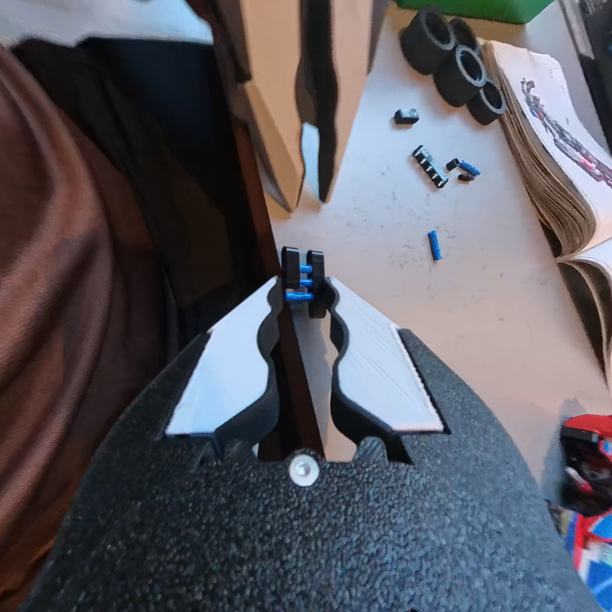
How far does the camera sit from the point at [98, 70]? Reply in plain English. Approximately 215 mm.
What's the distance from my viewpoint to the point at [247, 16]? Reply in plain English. Around 94 mm.
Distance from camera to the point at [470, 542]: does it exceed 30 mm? Yes.
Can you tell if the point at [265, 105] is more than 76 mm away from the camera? Yes.
